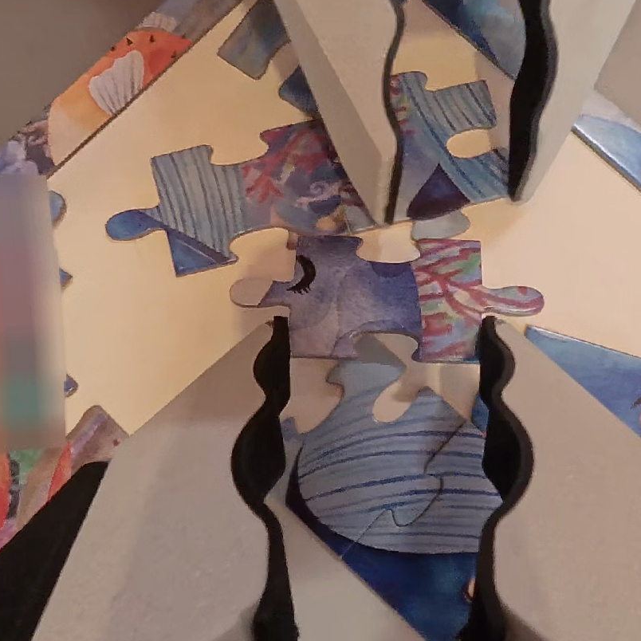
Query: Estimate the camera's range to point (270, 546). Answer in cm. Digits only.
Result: 8
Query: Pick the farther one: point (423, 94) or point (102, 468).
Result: point (423, 94)
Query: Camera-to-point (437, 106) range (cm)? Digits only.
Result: 18
